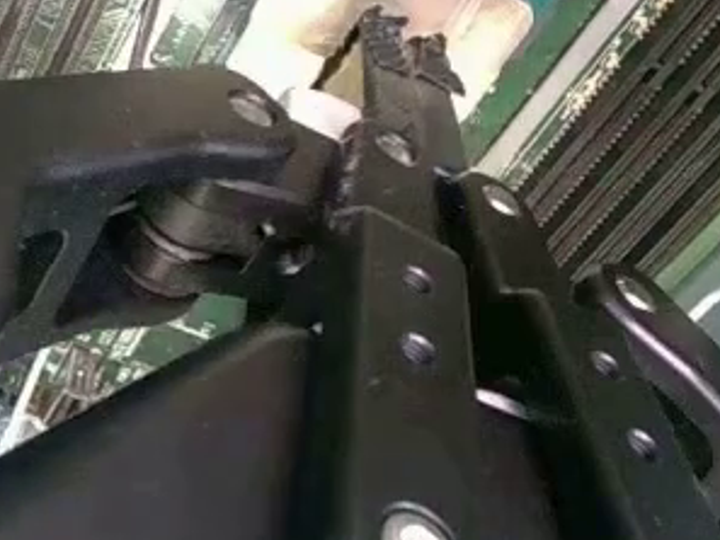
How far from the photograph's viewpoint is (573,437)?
0.087 metres

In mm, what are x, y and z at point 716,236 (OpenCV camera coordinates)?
(74, -7, 203)

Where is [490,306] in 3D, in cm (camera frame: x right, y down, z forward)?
(1.4, 0.4, 10.8)

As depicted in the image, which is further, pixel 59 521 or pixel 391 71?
pixel 391 71

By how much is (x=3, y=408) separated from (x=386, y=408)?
0.176m

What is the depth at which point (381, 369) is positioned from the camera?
0.079m

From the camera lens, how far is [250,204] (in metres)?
0.108

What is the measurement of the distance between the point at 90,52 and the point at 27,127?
0.086m

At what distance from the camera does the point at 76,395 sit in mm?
222

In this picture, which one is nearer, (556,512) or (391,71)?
(556,512)

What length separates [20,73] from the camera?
0.169m

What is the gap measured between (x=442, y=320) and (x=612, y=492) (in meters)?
0.020

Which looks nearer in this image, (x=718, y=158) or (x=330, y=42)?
(x=330, y=42)

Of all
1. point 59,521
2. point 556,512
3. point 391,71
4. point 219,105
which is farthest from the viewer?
point 391,71

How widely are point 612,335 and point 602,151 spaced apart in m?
0.089

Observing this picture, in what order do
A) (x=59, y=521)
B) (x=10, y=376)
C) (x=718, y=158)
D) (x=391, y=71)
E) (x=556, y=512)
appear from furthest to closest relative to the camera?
1. (x=10, y=376)
2. (x=718, y=158)
3. (x=391, y=71)
4. (x=556, y=512)
5. (x=59, y=521)

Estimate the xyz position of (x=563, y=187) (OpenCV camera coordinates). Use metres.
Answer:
(0.040, -0.017, 0.192)

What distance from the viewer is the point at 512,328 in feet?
0.340

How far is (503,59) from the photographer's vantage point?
0.164 m

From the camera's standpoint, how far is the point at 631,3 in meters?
0.166

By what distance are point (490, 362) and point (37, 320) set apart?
48 millimetres

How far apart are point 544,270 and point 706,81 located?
0.267 feet

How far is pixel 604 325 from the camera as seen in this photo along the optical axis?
0.349 ft
